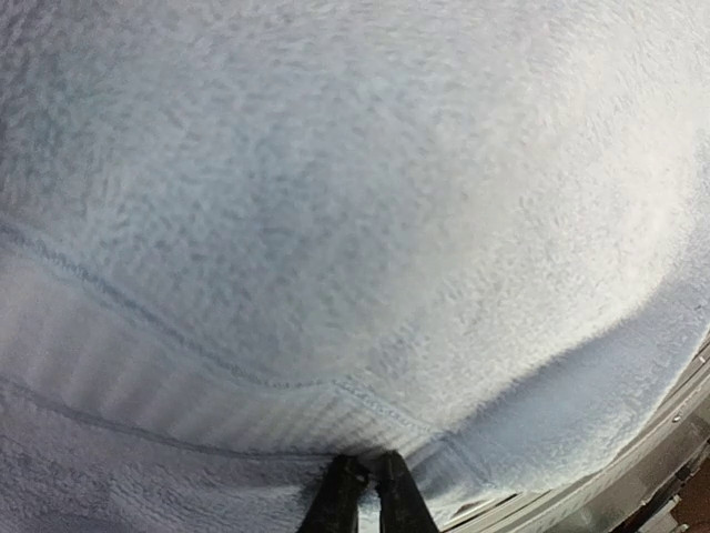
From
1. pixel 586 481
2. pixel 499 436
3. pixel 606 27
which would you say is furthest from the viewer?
pixel 586 481

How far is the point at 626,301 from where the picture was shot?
0.101m

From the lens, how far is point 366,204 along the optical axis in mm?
64

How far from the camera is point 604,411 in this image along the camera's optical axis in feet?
0.374

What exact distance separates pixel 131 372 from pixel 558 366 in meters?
0.115

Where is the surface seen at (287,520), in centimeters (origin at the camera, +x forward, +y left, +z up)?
(10.0, 2.4, -7.7)

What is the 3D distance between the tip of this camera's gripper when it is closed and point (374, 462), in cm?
0.4

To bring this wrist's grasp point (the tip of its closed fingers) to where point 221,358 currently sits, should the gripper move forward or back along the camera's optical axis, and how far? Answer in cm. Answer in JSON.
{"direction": "back", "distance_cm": 2.4}

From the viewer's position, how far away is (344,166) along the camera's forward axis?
60mm

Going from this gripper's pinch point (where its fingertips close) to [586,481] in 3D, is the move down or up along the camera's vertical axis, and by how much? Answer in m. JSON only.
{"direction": "down", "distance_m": 0.079}

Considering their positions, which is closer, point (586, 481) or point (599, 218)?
point (599, 218)

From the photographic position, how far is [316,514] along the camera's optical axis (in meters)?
0.064

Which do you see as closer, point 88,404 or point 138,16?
point 138,16

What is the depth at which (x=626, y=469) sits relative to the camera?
225 millimetres

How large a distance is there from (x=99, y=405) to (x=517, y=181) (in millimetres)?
103

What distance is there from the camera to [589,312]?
0.316 ft

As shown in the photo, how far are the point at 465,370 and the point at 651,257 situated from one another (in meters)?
0.074

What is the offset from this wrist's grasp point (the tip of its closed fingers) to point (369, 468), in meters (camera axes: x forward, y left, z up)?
(0.004, -0.001, -0.001)

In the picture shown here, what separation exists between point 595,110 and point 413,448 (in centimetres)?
10.0

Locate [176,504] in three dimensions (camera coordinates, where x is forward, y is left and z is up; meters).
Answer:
(0.087, 0.055, -0.067)

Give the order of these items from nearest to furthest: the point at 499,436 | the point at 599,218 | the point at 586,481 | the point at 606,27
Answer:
the point at 606,27 < the point at 599,218 < the point at 499,436 < the point at 586,481

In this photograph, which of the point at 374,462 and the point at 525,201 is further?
the point at 374,462

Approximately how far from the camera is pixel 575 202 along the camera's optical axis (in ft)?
0.254

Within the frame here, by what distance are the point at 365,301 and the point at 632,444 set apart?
0.810 feet

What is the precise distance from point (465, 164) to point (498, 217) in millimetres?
14

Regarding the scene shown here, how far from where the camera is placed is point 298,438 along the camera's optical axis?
0.085 meters

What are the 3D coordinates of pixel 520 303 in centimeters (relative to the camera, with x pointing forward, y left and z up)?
(8.6, -3.8, -0.6)
